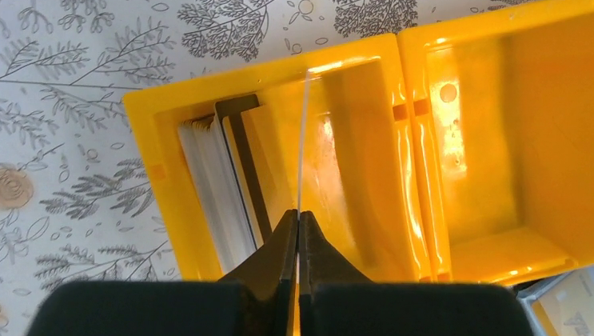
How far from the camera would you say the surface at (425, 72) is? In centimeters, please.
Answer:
15.3 cm
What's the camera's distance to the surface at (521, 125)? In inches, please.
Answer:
9.4 in
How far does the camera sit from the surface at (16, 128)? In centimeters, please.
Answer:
21.4 cm
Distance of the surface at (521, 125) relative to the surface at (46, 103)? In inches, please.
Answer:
12.4 in
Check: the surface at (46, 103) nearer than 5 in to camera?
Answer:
nope
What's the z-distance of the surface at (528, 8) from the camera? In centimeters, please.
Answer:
15.3 cm
